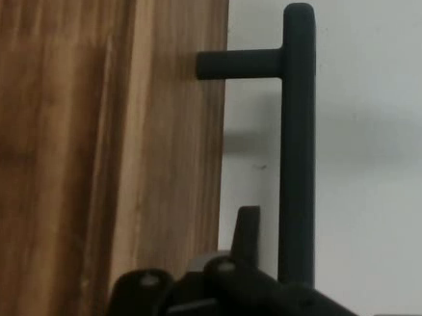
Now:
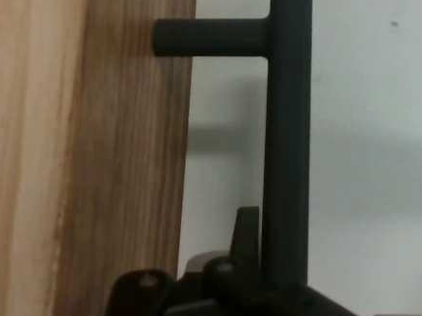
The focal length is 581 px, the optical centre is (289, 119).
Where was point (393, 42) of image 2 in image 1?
out of view
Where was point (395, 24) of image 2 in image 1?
out of view
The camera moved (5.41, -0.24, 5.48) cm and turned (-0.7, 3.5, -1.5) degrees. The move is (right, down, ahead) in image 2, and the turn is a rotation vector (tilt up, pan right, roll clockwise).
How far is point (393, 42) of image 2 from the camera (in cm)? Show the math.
In image 1: out of view, so can't triangulate
Estimated depth ≈ 26.8 cm
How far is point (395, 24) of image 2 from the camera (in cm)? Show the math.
In image 1: out of view, so can't triangulate
Estimated depth ≈ 27.0 cm
